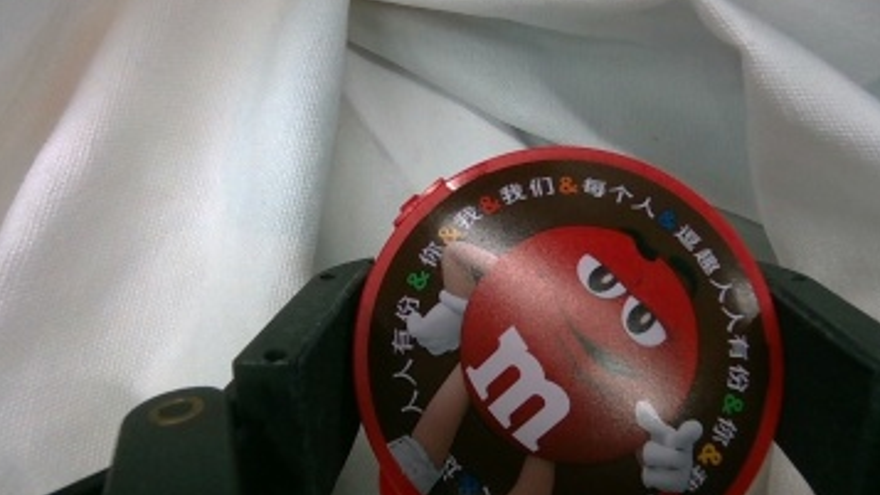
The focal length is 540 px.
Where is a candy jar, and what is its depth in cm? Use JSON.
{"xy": [568, 358], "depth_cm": 7.6}
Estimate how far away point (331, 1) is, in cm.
13.5
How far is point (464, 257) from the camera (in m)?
0.081
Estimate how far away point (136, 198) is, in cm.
11.5
